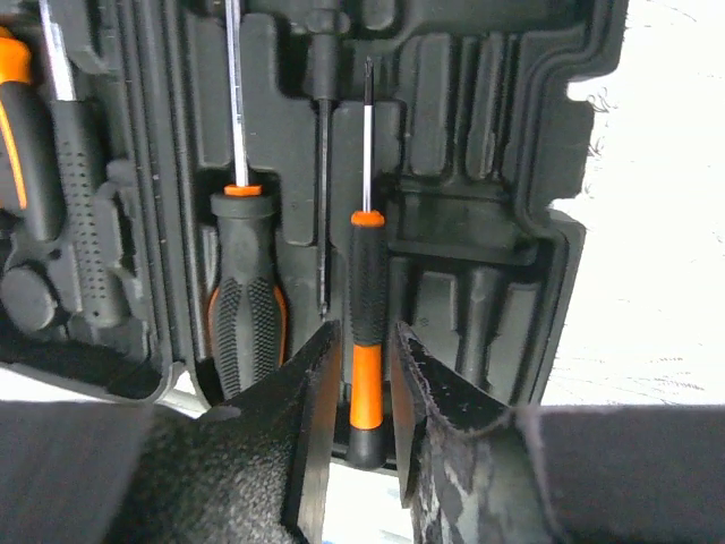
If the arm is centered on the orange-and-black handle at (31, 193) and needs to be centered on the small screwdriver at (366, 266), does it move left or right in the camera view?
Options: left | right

right

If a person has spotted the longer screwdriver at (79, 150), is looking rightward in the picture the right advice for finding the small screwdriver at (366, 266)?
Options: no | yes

yes

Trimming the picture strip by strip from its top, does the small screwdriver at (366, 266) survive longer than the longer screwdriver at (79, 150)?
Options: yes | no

yes

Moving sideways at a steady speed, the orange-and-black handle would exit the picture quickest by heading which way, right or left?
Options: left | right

left

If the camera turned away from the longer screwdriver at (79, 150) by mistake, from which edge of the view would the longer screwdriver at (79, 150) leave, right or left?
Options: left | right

left

